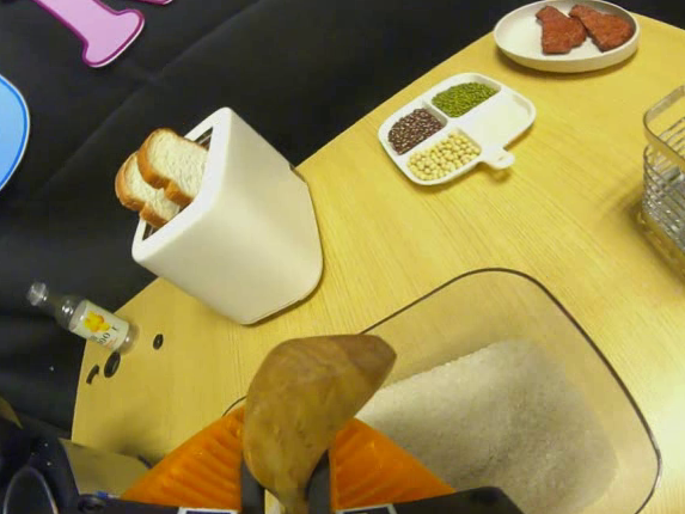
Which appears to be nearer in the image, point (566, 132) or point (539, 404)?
point (539, 404)

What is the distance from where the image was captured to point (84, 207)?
56.9 centimetres

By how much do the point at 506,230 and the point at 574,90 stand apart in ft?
0.713

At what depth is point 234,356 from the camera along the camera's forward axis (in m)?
0.419

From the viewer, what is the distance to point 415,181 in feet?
1.276

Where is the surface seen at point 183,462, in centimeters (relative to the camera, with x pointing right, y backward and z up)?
(-4.3, -9.0, -6.9)

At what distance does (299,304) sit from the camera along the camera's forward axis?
40.9 cm

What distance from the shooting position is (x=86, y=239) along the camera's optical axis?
2.000 feet

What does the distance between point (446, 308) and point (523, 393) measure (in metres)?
0.112

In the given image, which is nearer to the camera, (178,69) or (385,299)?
(385,299)

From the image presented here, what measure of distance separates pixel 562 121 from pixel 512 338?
0.253m

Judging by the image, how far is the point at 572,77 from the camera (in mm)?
341

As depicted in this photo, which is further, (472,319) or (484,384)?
(472,319)

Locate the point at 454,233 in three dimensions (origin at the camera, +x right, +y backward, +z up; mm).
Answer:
(104, -341, 23)

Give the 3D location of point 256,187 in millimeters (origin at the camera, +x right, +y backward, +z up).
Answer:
(-80, -351, 75)

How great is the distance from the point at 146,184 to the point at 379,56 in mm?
485

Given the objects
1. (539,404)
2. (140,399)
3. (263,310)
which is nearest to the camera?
(539,404)

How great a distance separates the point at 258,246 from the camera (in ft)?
1.097

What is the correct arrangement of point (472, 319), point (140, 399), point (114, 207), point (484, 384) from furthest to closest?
point (114, 207), point (140, 399), point (472, 319), point (484, 384)

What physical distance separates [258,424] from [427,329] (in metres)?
0.225

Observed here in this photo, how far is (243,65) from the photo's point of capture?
0.515 m

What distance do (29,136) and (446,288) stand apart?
0.657 m

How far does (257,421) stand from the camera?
9.9 cm
